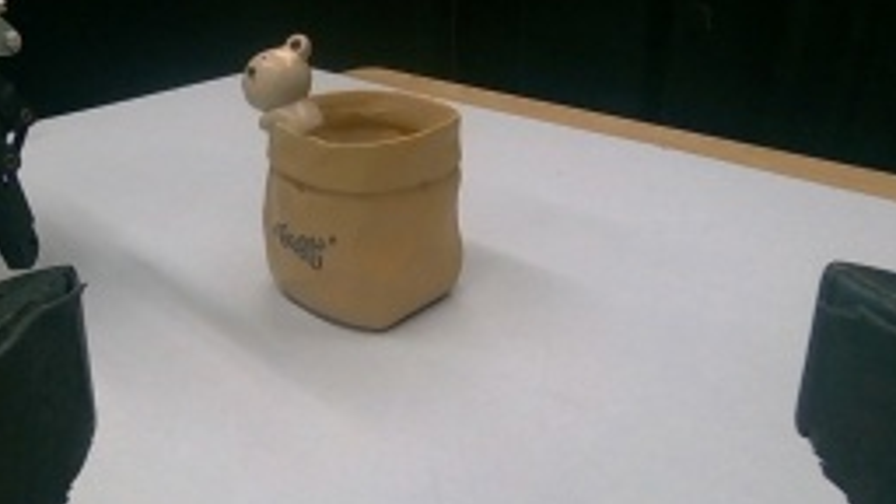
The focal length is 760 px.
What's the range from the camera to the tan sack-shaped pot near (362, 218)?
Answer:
28.0 centimeters
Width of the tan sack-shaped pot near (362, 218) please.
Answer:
7.8 centimeters
